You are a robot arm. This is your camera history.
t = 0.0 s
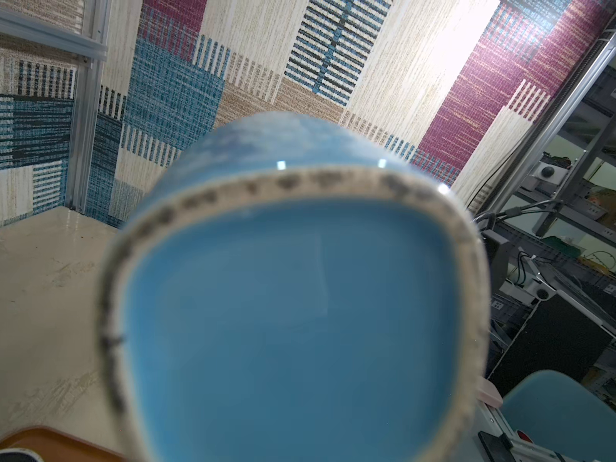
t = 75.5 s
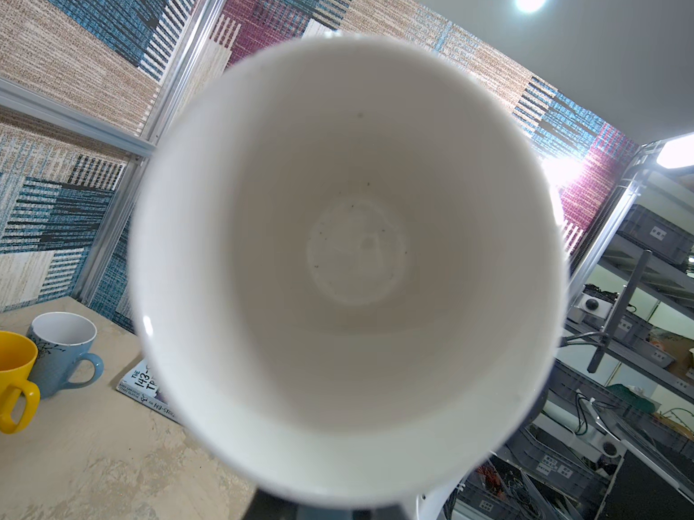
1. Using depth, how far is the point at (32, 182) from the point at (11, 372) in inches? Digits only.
13.1
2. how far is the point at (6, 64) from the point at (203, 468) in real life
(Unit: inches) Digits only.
25.3
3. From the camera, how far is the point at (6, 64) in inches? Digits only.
15.3
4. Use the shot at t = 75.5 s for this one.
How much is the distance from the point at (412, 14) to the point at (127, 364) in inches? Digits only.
36.4
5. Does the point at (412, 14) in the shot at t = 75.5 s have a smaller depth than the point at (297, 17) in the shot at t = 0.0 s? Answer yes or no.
no
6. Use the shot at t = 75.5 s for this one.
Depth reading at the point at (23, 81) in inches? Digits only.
16.4
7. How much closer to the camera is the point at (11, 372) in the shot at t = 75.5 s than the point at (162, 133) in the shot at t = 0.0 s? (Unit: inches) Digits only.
11.0
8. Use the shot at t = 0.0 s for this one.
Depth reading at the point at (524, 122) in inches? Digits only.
24.6
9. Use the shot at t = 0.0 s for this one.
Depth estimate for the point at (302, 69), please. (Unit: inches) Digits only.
22.6
